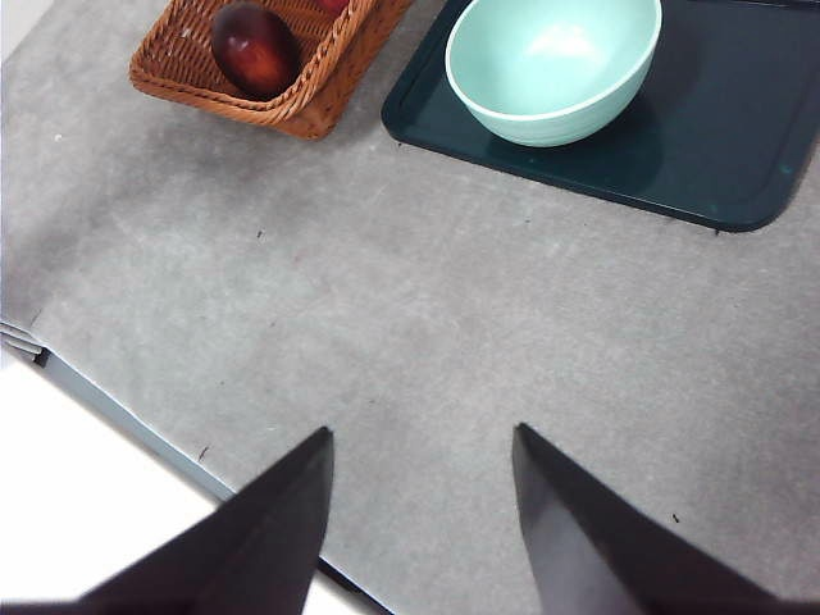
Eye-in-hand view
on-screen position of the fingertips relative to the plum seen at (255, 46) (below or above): below
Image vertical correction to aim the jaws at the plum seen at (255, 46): up
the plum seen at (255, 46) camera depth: 42.2cm
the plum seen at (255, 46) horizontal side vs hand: left
